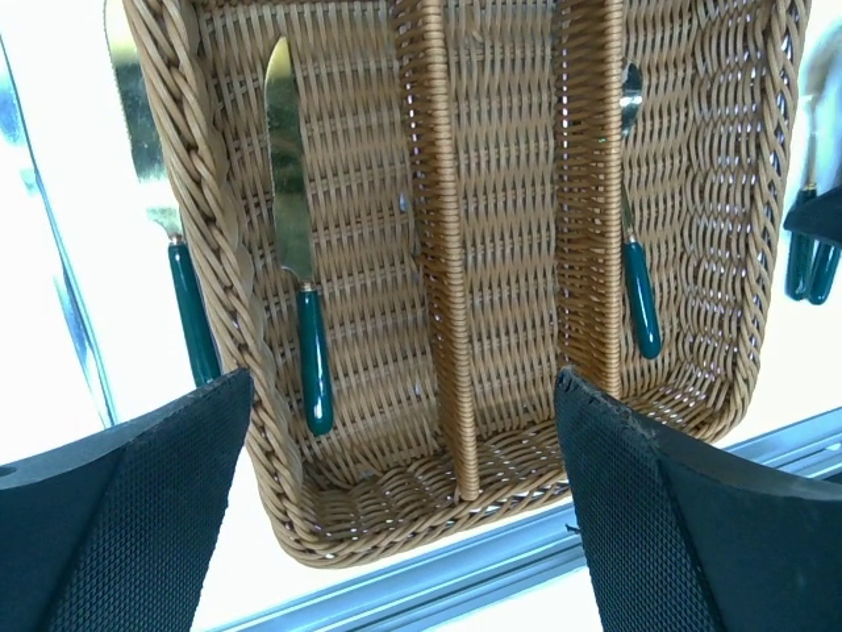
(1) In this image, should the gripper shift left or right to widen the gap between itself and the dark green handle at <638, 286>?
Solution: left
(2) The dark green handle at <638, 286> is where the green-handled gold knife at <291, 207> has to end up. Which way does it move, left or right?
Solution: right
